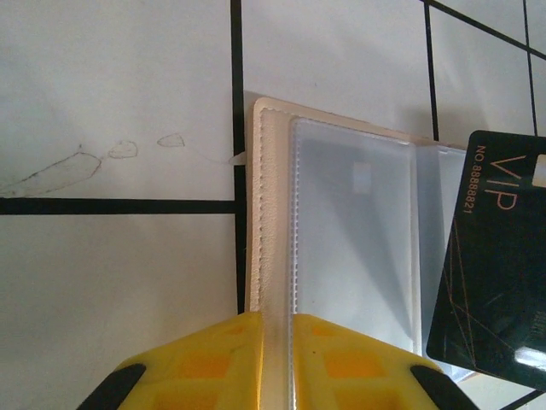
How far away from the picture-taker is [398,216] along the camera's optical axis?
0.435 ft

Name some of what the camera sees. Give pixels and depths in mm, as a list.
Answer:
- black VIP card (499, 256): 118 mm
- card holder (342, 231): 117 mm

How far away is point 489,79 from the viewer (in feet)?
0.599

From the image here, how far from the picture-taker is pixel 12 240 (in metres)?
0.075

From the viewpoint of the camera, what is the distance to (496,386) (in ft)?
0.536

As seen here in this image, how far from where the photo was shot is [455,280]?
123mm

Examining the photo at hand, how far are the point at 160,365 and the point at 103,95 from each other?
67mm

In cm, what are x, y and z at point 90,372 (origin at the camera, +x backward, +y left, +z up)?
(-8.0, 4.4, -4.0)

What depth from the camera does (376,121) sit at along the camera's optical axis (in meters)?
0.136

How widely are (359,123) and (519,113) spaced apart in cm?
13.3

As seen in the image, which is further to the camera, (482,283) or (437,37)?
(437,37)

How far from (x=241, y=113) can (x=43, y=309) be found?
75mm

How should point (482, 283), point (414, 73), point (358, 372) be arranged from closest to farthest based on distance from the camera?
point (358, 372) → point (482, 283) → point (414, 73)

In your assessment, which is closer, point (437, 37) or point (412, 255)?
point (412, 255)

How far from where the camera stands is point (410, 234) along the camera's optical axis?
13.5 cm

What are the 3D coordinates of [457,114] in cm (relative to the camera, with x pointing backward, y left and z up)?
(-16.5, -9.2, 4.5)

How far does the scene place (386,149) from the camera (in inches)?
5.18
